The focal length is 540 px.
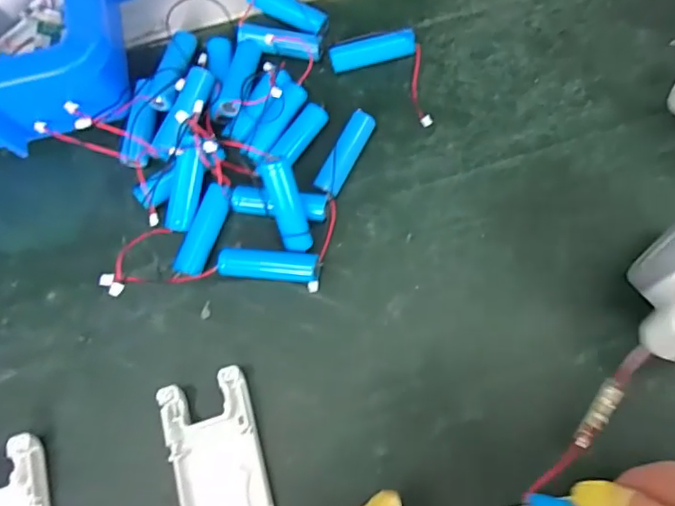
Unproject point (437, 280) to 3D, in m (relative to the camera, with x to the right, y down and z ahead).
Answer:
(0.054, 0.015, 0.282)

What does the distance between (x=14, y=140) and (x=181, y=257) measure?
0.108 metres

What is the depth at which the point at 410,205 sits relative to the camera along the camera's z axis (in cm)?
29.5

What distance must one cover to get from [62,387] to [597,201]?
295mm

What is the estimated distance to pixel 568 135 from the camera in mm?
293

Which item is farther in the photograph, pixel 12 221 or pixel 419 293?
pixel 12 221

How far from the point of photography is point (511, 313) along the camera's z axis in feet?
0.889

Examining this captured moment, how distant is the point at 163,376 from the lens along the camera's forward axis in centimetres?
28.7

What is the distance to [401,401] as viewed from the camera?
268mm

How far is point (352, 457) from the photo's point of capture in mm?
264

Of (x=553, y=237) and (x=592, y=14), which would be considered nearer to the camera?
(x=553, y=237)

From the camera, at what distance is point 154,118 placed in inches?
12.26

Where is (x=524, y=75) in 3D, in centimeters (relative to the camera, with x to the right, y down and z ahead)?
(11.3, -10.7, 30.7)

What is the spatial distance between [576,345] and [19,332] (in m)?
0.285

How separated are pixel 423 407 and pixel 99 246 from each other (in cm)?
19.3

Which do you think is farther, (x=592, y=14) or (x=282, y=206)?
(x=592, y=14)

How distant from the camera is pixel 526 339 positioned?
0.267m

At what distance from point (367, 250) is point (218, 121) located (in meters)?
0.112

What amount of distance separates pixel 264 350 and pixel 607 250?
187 mm

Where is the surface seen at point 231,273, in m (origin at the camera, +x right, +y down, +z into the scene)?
(-0.052, 0.010, 0.284)

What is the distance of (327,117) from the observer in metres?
0.308
